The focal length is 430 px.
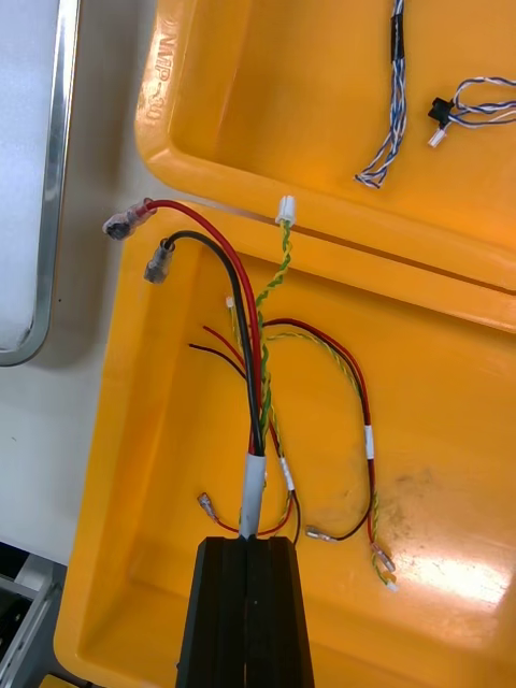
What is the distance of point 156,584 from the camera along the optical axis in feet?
1.064

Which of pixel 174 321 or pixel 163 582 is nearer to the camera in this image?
pixel 174 321

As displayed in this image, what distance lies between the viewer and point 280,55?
21.9 centimetres

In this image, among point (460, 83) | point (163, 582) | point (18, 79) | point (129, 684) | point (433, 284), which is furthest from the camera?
point (163, 582)

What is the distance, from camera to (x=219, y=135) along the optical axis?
9.18 inches

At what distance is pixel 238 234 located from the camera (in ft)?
0.598

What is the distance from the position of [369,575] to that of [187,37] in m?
0.328

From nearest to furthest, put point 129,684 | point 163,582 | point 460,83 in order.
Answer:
1. point 460,83
2. point 129,684
3. point 163,582

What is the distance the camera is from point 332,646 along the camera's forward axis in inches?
12.35

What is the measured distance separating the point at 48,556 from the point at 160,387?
0.639 ft

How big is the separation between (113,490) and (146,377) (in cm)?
6.5

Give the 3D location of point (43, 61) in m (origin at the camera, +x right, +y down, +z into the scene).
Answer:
(-0.113, -0.155, 0.231)

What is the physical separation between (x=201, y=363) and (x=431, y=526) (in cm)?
18.4

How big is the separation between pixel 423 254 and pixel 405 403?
113 mm

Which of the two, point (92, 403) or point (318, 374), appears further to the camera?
point (92, 403)

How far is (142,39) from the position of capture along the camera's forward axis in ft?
0.750

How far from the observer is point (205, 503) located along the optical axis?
29.3 centimetres

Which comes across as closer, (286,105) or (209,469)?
(286,105)

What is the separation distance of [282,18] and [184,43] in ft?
0.263

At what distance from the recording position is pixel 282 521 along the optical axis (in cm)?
28.9

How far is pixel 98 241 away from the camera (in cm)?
26.3

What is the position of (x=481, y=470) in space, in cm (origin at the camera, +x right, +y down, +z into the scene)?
(14.4, 7.9, 26.1)

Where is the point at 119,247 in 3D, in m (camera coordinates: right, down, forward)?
(-0.080, -0.059, 0.262)
